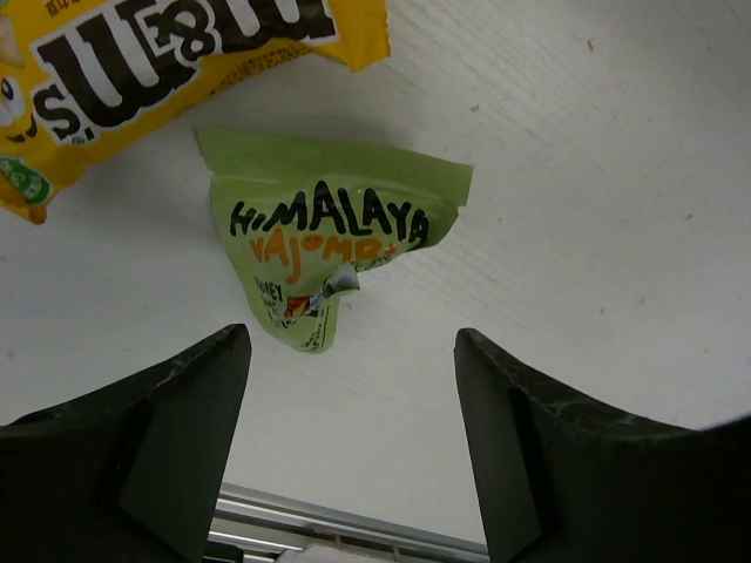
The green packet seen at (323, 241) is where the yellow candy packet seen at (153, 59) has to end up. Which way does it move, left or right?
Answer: right
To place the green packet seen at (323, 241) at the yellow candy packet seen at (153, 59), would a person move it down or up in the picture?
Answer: up
